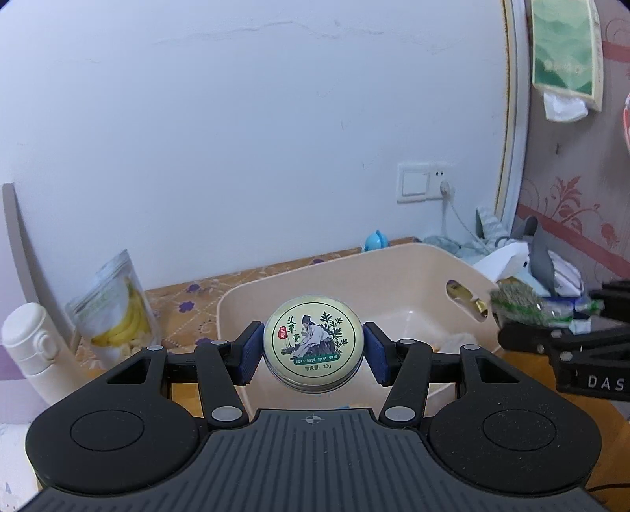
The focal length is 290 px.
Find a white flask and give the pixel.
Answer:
(31, 346)

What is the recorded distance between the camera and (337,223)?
1.983 ft

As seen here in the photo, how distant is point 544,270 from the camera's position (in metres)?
0.472

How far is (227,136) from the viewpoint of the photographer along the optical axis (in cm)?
45.0

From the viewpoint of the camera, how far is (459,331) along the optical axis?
358 millimetres

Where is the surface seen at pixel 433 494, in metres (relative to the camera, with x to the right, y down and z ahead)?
(0.021, 0.041, 0.035)

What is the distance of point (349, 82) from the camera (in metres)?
0.473

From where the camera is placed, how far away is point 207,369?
0.082 metres

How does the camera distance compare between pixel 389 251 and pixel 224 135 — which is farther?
pixel 224 135

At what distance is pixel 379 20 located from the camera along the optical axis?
0.423m

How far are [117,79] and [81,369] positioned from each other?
0.428 m

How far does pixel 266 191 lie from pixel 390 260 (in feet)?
0.860

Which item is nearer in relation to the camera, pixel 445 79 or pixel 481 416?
pixel 481 416

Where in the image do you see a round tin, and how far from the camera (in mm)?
(313, 348), 132 mm

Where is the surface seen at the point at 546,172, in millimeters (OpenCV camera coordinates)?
(635, -231, 585)

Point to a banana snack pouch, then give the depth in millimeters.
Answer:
(118, 303), 304 millimeters

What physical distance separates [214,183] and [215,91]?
0.161 m

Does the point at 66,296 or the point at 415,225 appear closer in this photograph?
the point at 66,296

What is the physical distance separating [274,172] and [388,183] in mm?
248

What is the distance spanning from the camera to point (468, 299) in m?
0.344
